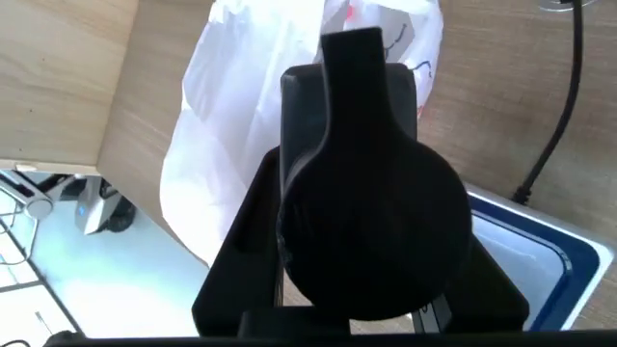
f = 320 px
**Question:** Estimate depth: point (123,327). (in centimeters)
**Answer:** 173.1

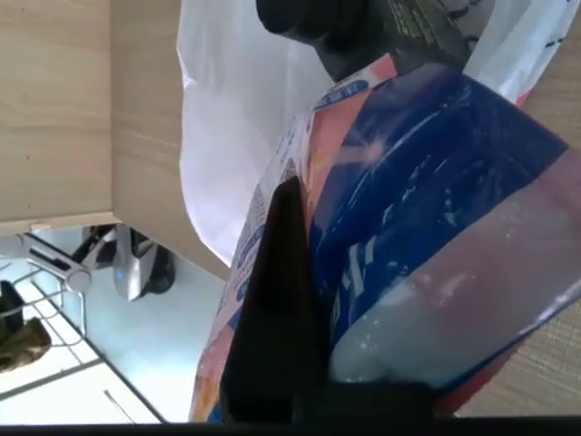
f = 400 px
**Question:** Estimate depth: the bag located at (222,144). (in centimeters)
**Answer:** 28.3

